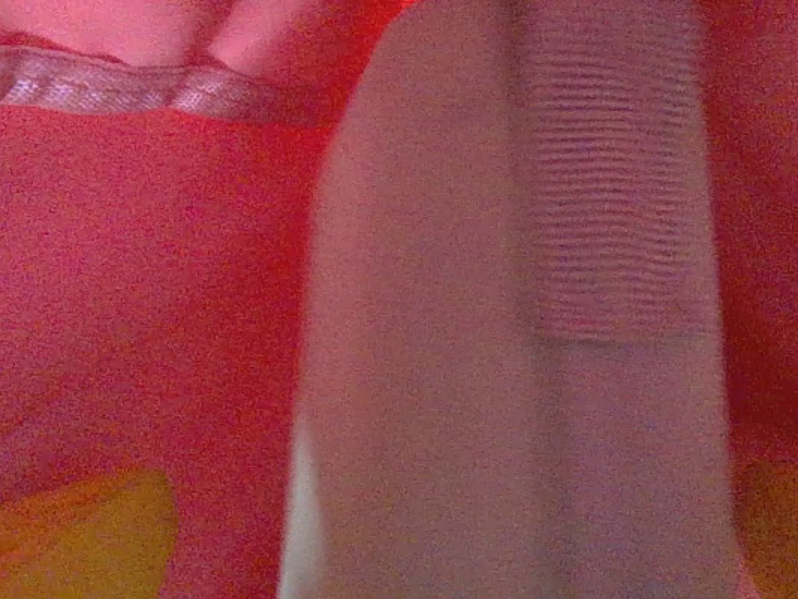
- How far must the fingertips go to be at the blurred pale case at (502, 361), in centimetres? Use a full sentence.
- The blurred pale case at (502, 361) lies roughly 3.1 cm from the fingertips.
